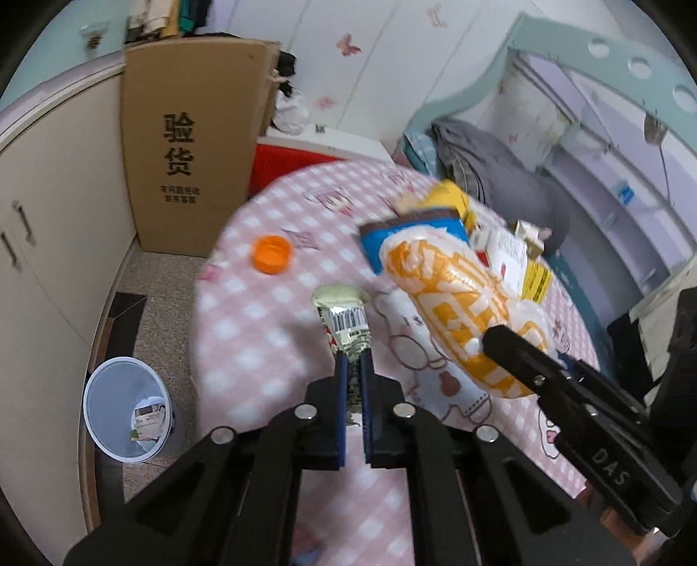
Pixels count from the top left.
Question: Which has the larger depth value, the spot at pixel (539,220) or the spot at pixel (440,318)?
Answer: the spot at pixel (539,220)

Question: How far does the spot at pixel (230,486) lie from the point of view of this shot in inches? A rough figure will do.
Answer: 2 inches

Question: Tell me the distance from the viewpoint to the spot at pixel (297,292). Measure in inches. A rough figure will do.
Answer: 7 inches

